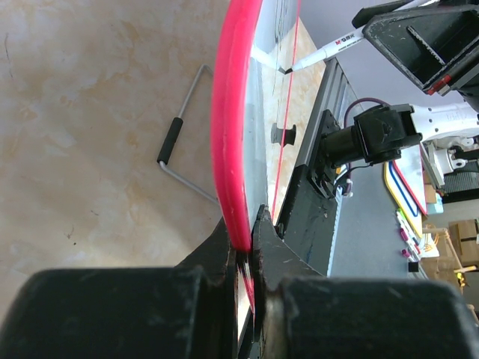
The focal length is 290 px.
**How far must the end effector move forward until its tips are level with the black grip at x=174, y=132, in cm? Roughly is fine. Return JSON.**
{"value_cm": 14}

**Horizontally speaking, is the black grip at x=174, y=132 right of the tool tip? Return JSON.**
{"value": false}

